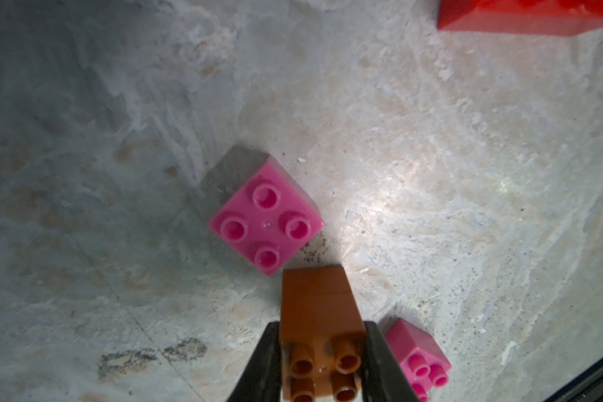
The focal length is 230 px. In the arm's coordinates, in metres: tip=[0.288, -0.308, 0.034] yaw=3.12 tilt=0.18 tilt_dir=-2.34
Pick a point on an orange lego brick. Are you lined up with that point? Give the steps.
Orange lego brick: pixel (321, 313)
Going straight down, the gripper lands at: (319, 331)
Error right in the picture: about 0.000 m
Error up in the picture: about 0.013 m
Picture right, in the arm's axes = (cos(yaw), sin(yaw)) = (cos(3.12), sin(3.12)) = (-1.000, 0.022)
Picture up, in the arm's axes = (-sin(yaw), cos(yaw)) = (-0.022, -1.000)
Move = error right * picture right + error up * picture up = 0.000 * (-1.000, 0.022) + 0.013 * (-0.022, -1.000) = (0.000, -0.013) m
Goal = tip + move = (0.288, -0.308) + (0.000, -0.013) = (0.288, -0.321) m
Distance to move = sqrt(0.000^2 + (-0.013)^2) = 0.013 m
Lined up (within 0.02 m)? 0.013 < 0.02, so yes
